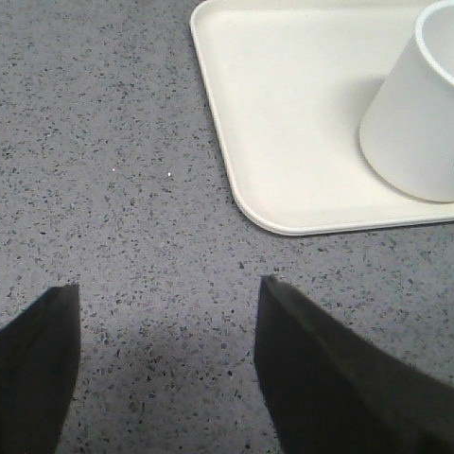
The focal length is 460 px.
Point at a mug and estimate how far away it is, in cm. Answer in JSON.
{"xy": [425, 104], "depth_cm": 25.0}
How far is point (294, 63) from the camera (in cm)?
36.0
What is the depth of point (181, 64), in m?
0.352
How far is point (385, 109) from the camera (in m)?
0.284
